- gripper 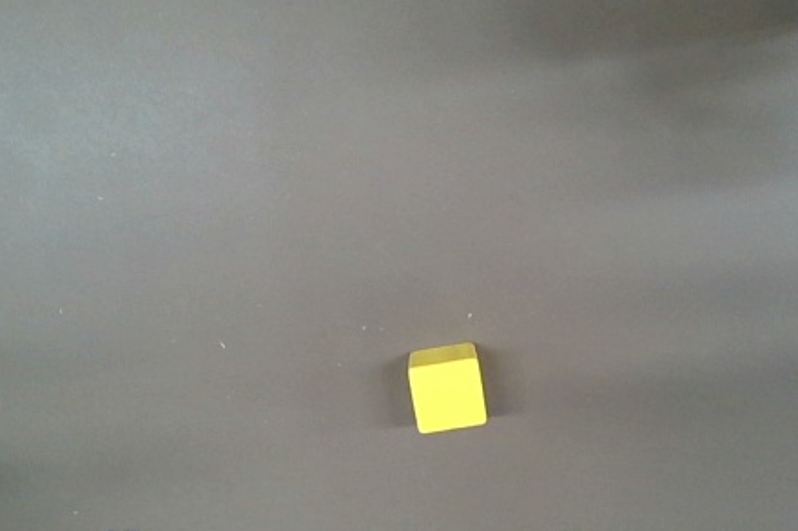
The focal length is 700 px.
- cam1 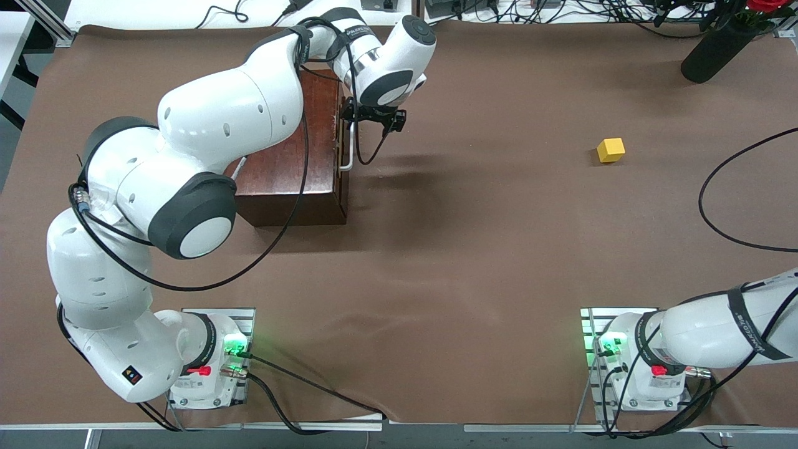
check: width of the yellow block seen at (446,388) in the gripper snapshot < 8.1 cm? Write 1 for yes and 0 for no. 1
